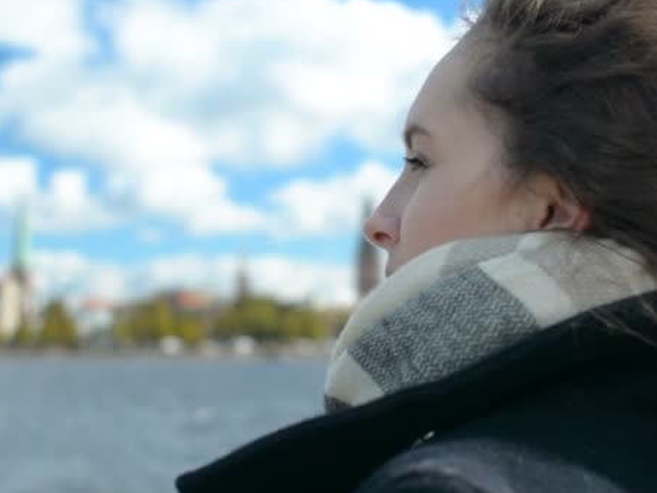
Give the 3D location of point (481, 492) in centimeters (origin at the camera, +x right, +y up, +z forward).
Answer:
(8, -13, 63)

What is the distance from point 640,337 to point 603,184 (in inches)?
4.7

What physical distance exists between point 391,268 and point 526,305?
20 cm

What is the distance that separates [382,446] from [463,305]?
0.10m

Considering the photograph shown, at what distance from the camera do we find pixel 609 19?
2.86ft

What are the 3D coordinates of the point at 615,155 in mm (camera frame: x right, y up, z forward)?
(196, 62, 830)

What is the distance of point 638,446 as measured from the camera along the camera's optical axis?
2.53ft

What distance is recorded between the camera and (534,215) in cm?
87

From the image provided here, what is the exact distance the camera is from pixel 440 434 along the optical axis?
74 centimetres

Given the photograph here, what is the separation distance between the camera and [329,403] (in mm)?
840

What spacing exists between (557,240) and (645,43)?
0.16m

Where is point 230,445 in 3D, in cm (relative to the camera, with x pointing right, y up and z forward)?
(-148, -298, 1819)

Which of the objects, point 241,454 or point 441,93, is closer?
point 241,454

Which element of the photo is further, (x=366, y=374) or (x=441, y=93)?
(x=441, y=93)

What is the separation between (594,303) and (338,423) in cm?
18

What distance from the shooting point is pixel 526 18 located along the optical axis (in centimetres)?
92

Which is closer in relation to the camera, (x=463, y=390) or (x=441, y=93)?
(x=463, y=390)

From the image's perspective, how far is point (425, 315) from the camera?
0.78 metres

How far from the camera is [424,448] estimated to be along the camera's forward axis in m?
0.68

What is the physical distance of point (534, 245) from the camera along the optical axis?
32.0 inches
